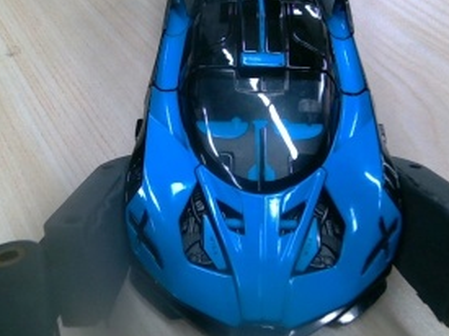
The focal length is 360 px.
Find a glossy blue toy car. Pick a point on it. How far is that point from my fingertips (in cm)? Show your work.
Where the fingertips would meet: at (252, 178), depth ≈ 11.2 cm
Glossy blue toy car: at (262, 212), depth ≈ 7.4 cm
Forward = object depth − fingertip depth = 7.4 − 11.2 = -3.8 cm
Right of the fingertips ≈ -0.1 cm
Down from the fingertips ≈ 0.5 cm
Distance = √(forward² + right² + down²) = √((-3.8)² + (-0.1)² + 0.5²) = 3.8 cm
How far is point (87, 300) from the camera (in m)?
0.065
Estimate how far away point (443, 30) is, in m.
0.147
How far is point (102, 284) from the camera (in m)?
0.068
